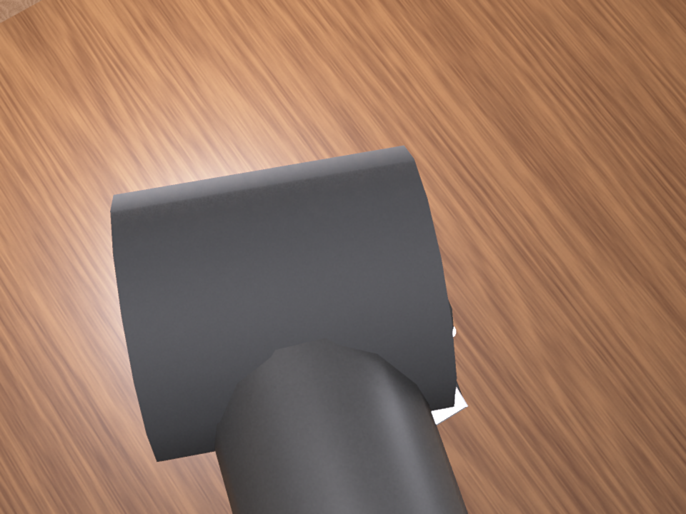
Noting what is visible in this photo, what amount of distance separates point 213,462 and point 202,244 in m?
0.57

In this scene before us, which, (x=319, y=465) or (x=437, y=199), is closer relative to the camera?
(x=319, y=465)

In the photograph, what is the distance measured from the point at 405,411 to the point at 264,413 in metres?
0.03

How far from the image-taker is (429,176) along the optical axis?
2.943 ft

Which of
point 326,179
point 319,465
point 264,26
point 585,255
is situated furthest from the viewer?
point 264,26

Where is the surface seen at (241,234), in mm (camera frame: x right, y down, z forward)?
(-21, -5, 270)

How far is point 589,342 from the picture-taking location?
85.4 centimetres

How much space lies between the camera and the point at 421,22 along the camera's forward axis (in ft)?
3.09

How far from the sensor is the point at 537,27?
94.0 centimetres

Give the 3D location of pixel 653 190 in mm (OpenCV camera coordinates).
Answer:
(213, -46, 893)

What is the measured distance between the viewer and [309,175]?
0.28m

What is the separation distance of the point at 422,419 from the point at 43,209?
65.9cm

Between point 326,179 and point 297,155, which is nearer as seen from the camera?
point 326,179

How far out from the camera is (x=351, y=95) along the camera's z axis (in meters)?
0.92

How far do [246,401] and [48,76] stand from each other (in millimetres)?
704

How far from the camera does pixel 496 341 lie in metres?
0.85

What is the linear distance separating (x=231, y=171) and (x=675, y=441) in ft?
1.13

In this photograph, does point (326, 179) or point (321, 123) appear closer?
point (326, 179)

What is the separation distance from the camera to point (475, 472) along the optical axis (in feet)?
2.70

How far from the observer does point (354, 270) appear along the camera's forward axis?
0.876 ft

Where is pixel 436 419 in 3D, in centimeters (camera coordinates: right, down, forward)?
(3.3, 5.7, 46.0)

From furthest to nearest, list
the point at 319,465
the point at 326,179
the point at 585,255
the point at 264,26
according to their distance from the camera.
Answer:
1. the point at 264,26
2. the point at 585,255
3. the point at 326,179
4. the point at 319,465
